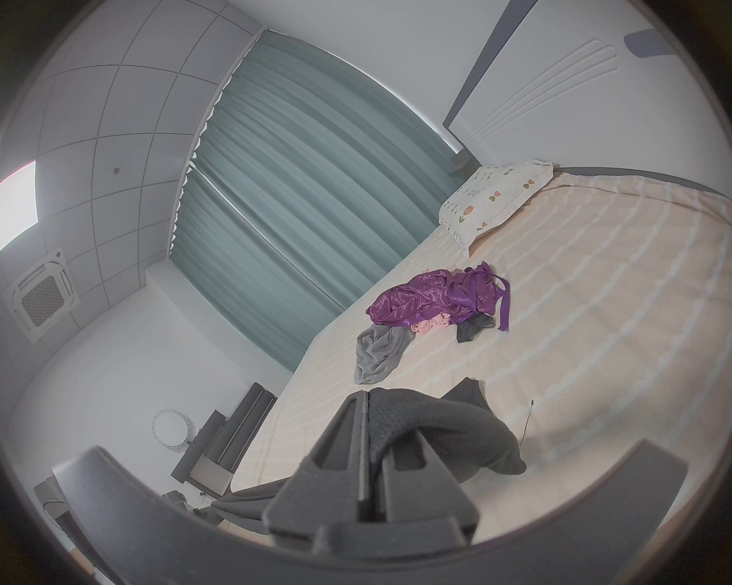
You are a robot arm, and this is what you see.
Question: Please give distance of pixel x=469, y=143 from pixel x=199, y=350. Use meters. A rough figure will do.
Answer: 3.71 meters

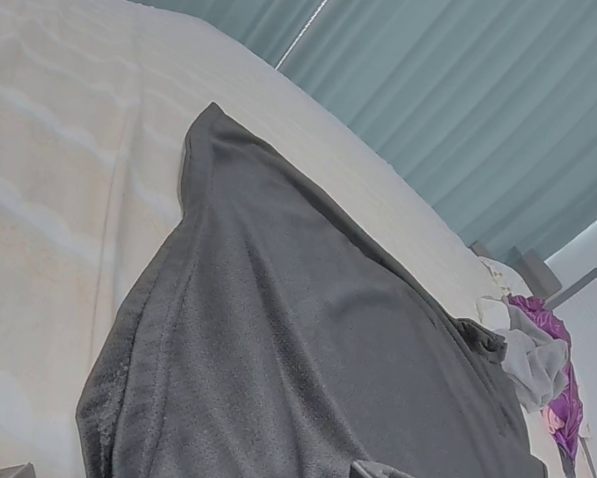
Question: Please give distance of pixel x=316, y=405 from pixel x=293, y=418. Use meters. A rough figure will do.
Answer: 0.02 meters

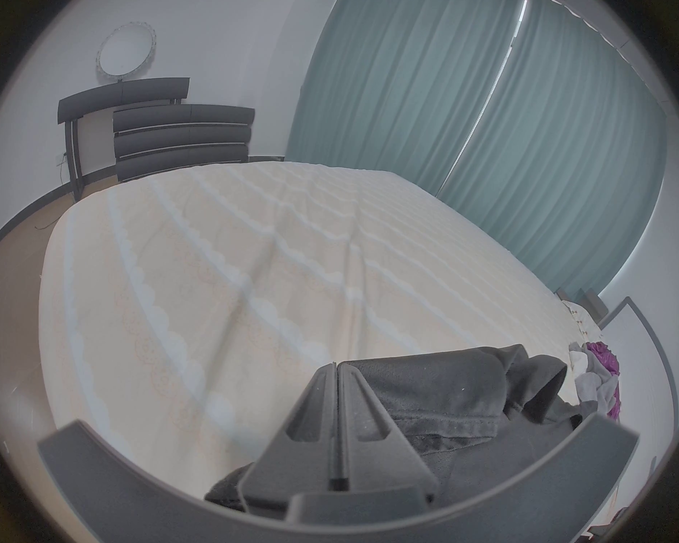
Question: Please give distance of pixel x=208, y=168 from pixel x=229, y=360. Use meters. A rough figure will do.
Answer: 0.40 meters

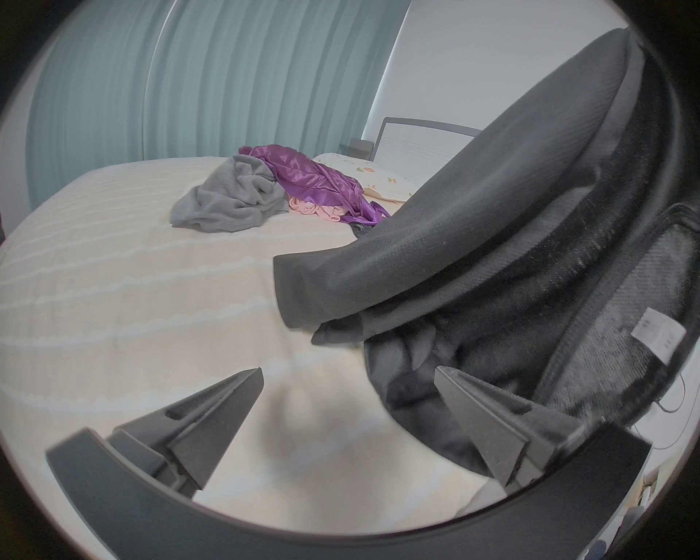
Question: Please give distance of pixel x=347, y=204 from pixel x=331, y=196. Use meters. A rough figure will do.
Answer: 0.04 meters

